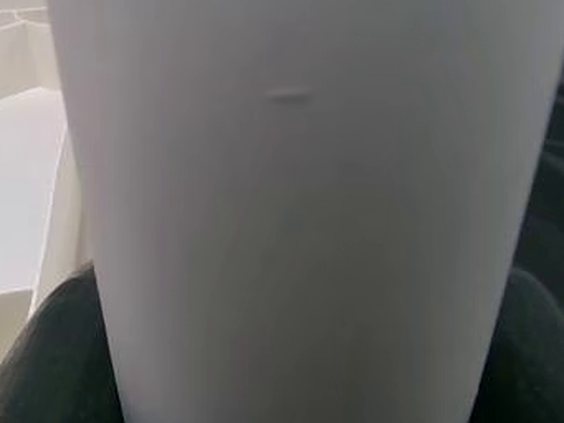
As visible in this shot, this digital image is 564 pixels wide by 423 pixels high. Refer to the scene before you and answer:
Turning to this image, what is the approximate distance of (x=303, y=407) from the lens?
0.055 m

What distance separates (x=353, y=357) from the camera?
0.177ft

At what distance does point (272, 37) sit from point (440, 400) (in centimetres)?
3.3

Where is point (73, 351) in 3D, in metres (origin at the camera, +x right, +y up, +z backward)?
(-0.020, -0.013, -0.062)

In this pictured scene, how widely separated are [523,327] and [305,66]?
34 mm

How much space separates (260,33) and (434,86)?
1.4cm

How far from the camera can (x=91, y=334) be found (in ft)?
0.209

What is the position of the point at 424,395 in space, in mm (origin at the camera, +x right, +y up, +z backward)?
(12, -15, -57)

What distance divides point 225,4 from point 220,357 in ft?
0.090

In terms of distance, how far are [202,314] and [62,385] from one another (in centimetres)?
1.6

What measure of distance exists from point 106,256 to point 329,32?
0.026 meters

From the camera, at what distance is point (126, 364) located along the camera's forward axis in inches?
2.33

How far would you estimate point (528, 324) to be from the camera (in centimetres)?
6.6

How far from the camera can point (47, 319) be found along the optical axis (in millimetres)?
66

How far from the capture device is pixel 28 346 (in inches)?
2.50

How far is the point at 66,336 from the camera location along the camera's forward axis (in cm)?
6.4

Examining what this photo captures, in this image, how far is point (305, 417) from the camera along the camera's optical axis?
5.5 centimetres

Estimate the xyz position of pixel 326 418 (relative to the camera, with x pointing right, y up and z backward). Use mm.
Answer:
(3, -17, -55)
